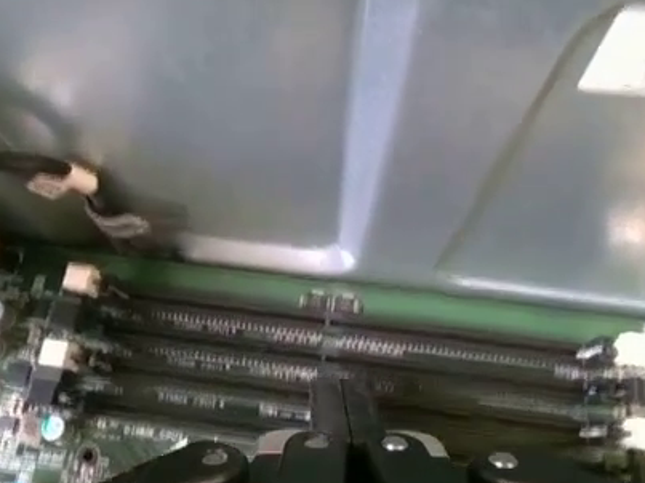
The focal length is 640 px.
1. I'd like the distance from the camera to the power supply located at x=500, y=136. No need to be exact. Tell me briefly.
Somewhere near 4 inches.
2. In this picture, how far from the camera is the point at x=508, y=378? No need to be exact. Tell me briefly.
Around 7 inches.
3. Please report the distance between the lens and the point at x=362, y=283. No need to be exact. Tell me briefly.
7 inches.
4. how far between the point at x=528, y=130 and the point at x=508, y=378
No need to be exact. Tell me briefly.
Somewhere around 4 inches.
5. camera to the point at x=597, y=162 distance pls
No need to be exact. Tell me briefly.
4 inches.
6. Given the point at x=512, y=357 and the point at x=528, y=130, return the one farther from the camera. Answer in a sentence.
My answer is the point at x=512, y=357.
